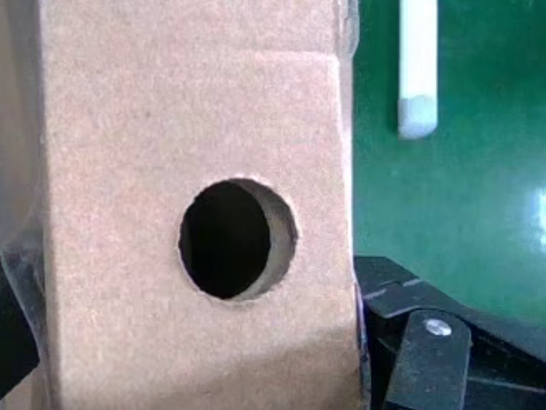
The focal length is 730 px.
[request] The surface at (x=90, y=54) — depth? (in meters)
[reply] 0.104m
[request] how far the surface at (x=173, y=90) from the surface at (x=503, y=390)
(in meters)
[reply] 0.067m
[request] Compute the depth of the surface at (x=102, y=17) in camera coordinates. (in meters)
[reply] 0.104m
